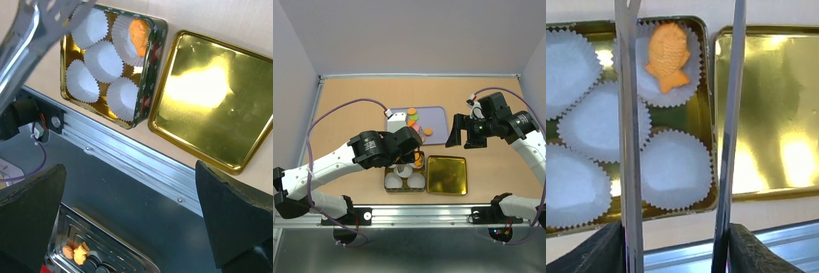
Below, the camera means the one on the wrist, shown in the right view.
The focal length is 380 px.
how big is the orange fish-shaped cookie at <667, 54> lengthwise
2.2 inches
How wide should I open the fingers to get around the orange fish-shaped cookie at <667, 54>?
1.4 inches
